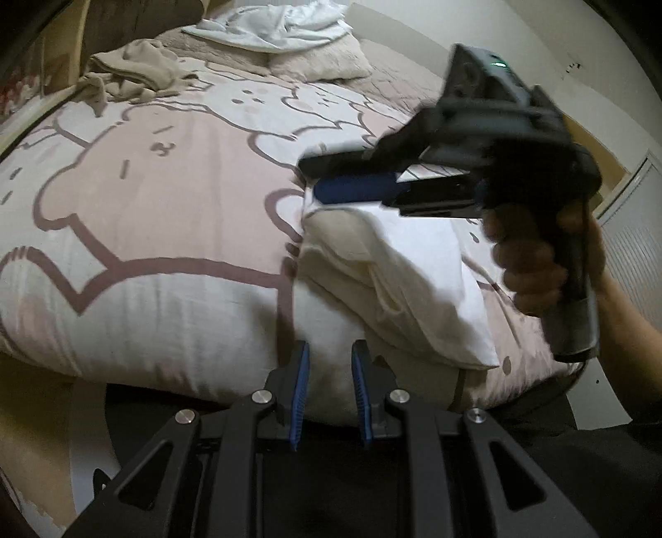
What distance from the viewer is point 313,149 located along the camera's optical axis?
0.332m

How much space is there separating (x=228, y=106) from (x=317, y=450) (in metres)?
0.486

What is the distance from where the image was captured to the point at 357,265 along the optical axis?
0.165m

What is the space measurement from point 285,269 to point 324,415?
10.6cm

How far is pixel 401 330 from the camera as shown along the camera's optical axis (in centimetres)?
17.5

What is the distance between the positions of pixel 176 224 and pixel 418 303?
181 mm

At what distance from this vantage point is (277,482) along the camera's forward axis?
120 millimetres

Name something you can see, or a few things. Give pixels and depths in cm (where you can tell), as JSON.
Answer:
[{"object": "beige garment", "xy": [132, 74]}, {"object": "bed", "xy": [145, 198], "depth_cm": 16.2}, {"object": "white sheet", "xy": [281, 25]}]

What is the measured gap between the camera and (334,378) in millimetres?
159

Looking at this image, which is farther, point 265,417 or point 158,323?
point 158,323

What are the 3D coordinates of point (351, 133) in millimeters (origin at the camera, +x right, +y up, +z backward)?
(43, 291, -431)

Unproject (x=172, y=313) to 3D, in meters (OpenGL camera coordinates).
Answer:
(-0.094, -0.018, -0.133)

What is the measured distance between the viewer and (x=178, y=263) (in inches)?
5.76

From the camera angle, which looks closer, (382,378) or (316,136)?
(382,378)

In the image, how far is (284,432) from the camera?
66 mm

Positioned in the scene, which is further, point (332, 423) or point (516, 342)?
point (516, 342)

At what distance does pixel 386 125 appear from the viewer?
1.832 feet

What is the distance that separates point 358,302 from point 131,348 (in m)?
0.158
